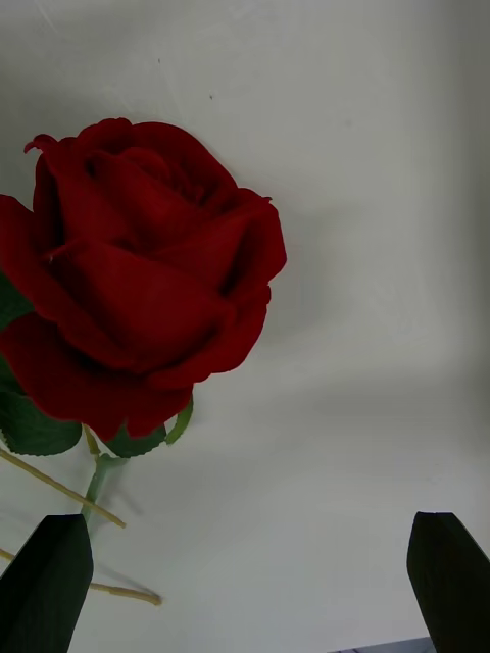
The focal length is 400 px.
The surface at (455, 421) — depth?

170 mm, roughly.

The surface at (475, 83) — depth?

112 mm, roughly.

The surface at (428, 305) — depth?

145 mm, roughly.

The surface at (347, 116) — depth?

117 mm, roughly.

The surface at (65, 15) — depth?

109 mm, roughly.

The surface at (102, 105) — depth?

119 mm, roughly.

